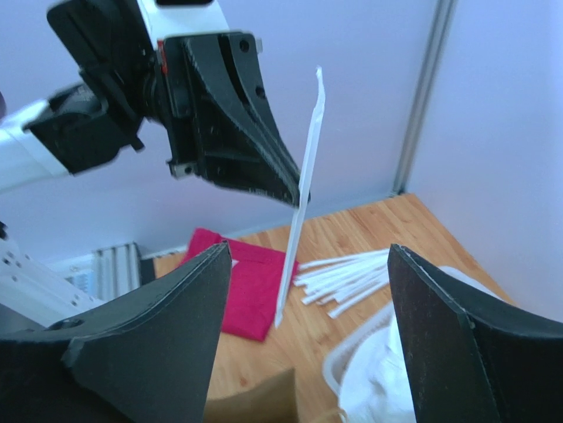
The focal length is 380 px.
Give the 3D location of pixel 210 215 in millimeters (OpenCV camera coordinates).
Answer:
(-173, 9, 946)

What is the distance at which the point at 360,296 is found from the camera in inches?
31.41

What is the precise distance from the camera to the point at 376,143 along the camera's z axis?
97.3 cm

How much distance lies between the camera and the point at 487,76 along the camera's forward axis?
2.334 ft

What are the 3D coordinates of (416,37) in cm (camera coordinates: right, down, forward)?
(30.1, -38.7, 81.7)

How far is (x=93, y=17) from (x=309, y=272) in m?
0.67

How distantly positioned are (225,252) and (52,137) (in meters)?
0.26

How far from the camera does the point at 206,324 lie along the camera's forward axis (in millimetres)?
118

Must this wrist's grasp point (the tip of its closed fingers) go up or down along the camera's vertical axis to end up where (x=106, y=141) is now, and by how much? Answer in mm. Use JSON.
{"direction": "up", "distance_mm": 75}

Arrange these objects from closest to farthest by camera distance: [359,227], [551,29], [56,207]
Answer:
[551,29]
[56,207]
[359,227]

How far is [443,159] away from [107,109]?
802 mm

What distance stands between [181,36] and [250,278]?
63.9cm

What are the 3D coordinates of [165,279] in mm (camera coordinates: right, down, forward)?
(-33, 20, 111)

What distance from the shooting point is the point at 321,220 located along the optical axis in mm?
978

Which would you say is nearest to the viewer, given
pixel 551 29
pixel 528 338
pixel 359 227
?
pixel 528 338

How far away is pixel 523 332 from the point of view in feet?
0.19

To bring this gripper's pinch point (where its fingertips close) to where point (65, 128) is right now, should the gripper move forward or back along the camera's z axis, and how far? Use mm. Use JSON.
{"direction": "forward", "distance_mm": 172}

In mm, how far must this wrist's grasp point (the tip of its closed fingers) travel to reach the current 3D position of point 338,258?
750

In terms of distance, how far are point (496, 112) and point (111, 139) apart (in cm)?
70.0

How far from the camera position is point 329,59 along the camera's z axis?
2.575 ft

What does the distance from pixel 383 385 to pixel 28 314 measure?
0.47 meters

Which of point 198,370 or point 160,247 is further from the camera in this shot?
point 160,247

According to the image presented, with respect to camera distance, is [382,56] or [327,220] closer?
[382,56]

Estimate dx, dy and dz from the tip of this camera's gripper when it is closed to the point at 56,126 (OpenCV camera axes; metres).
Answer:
(-0.194, -0.086, 0.172)

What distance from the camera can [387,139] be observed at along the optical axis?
0.98 m

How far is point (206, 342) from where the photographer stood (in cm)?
11.8

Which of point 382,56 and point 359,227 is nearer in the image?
point 382,56
